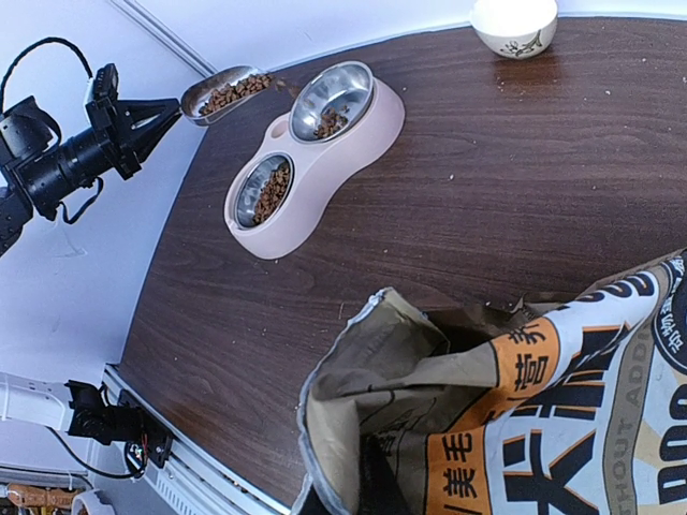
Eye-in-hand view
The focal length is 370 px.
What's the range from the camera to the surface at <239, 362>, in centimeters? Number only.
45.8

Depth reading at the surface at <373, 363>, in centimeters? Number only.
11.4

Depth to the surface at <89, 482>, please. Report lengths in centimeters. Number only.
56.0

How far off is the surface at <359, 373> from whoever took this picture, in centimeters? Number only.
10.1

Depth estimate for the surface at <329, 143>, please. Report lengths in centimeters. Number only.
44.1

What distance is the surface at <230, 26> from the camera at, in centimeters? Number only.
63.4

